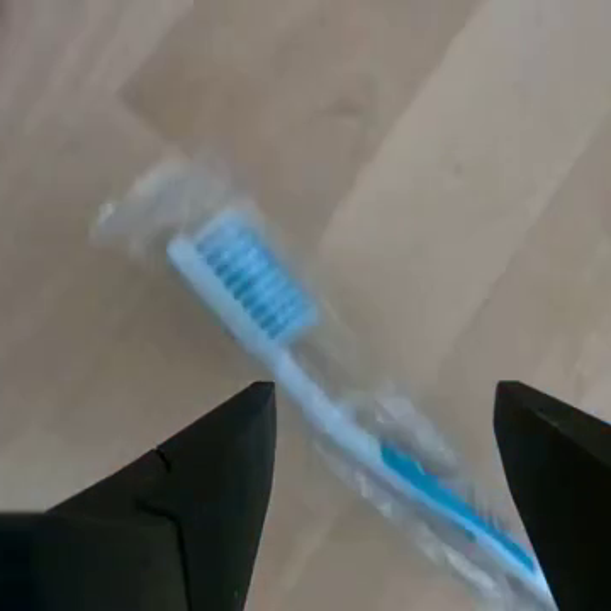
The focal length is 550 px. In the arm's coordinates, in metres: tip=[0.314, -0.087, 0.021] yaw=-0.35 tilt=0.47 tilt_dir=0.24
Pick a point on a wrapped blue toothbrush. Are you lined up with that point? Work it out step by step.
Wrapped blue toothbrush: at (297, 347)
Spot straight below the gripper: (339, 377)
Error right in the image ≈ -0.010 m
Error up in the image ≈ 0.008 m
Image right, in the arm's axes = (cos(yaw), sin(yaw)) = (cos(-0.35), sin(-0.35)) = (0.939, -0.343)
Image up, in the arm's axes = (-sin(yaw), cos(yaw)) = (0.343, 0.939)
Move = error right × image right + error up × image up = -0.010 × (0.939, -0.343) + 0.008 × (0.343, 0.939) = (-0.007, 0.011) m
Goal = tip + move = (0.314, -0.087) + (-0.007, 0.011) = (0.307, -0.076) m
Length of the move = √((-0.007)² + 0.011²) = 0.013 m
Lined up (within 0.02 m)? 0.013 < 0.02, so yes
